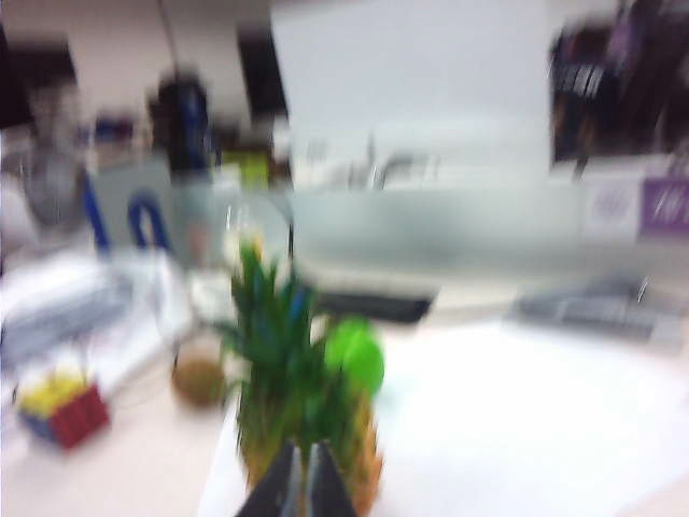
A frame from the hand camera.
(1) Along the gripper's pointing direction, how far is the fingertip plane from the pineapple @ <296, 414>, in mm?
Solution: roughly 148 mm
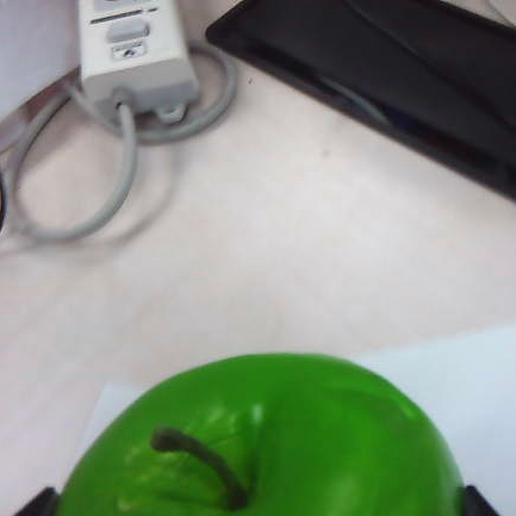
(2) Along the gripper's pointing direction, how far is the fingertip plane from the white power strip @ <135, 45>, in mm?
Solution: roughly 245 mm
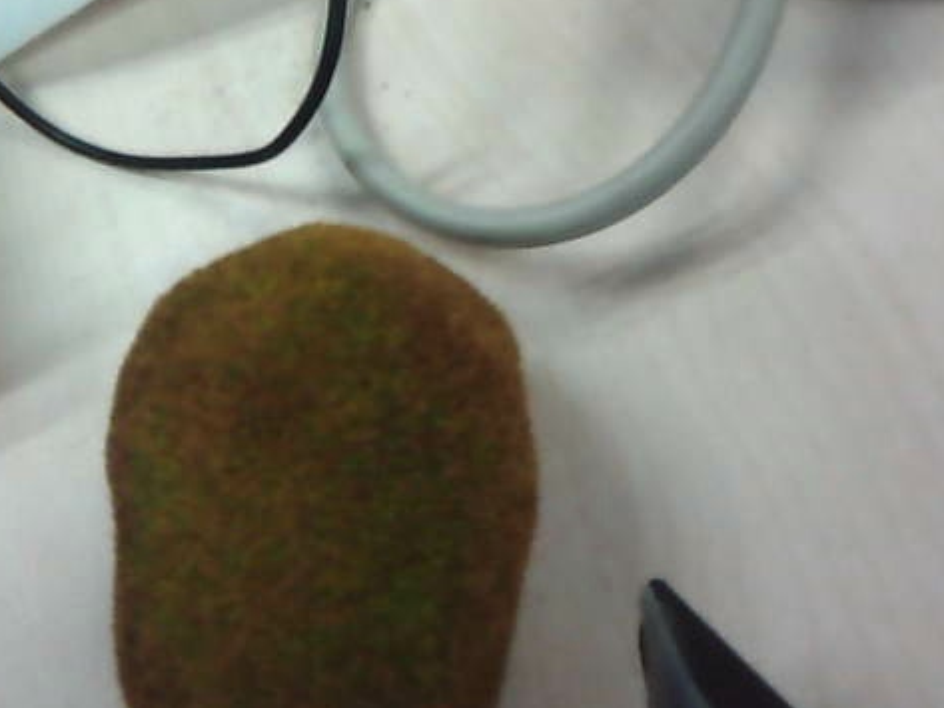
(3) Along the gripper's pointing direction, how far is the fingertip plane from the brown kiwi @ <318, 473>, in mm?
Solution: roughly 9 mm
